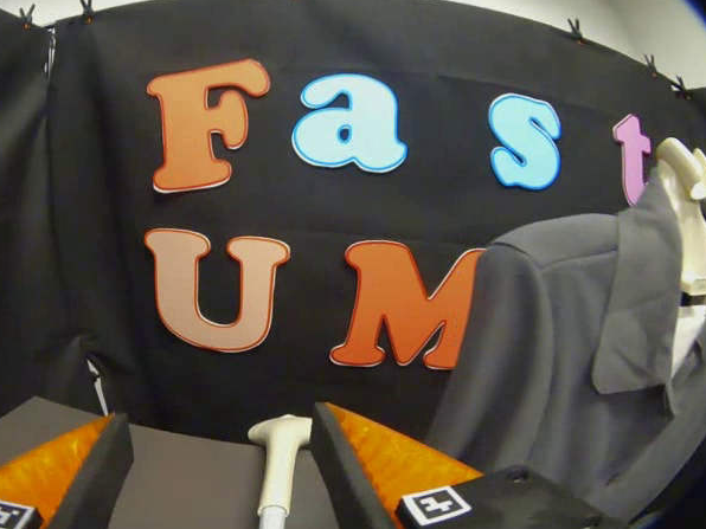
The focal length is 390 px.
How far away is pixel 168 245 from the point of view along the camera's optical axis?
0.83 m

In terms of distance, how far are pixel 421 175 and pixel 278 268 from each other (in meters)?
0.39

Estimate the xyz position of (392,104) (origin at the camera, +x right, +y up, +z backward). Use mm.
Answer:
(111, 394, -793)

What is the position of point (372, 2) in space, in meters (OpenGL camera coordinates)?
(0.120, 0.725, -0.759)

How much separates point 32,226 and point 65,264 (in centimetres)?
15.7

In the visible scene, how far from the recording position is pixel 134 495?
32.9 centimetres

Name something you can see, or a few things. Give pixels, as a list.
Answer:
- grey shirt (554, 361)
- pale hanger (691, 219)
- garment steamer (274, 503)
- square markers (4, 515)

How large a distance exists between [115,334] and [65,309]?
164 mm

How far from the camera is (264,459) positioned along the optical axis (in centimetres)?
46.2

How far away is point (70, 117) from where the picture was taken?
0.73 metres

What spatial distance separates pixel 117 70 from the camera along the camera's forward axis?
0.73 m

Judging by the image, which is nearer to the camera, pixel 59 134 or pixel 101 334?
pixel 59 134

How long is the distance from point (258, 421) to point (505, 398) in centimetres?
85.0

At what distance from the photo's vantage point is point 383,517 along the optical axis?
0.256 feet

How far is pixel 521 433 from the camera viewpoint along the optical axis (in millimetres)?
210

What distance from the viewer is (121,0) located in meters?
0.71
